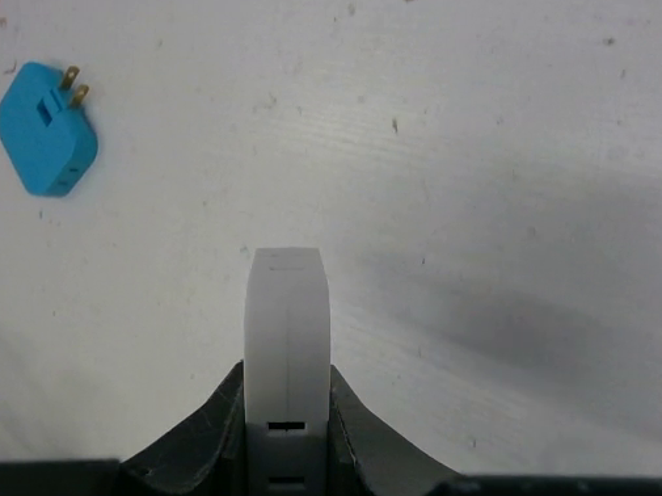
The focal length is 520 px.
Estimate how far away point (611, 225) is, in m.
0.17
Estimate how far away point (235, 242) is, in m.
0.25
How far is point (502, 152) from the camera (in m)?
0.18
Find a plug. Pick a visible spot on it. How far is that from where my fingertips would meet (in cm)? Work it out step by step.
Where the fingertips would meet: at (287, 376), depth ~ 14.9 cm
Plug: at (47, 135), depth ~ 28.4 cm
Forward = object depth - fingertip depth = 28.4 - 14.9 = 13.5 cm
Right of the fingertips ~ -13.5 cm
Down from the fingertips ~ -11.7 cm
Distance = sqrt(forward**2 + right**2 + down**2) = sqrt(13.5**2 + (-13.5)**2 + (-11.7)**2) = 22.4 cm
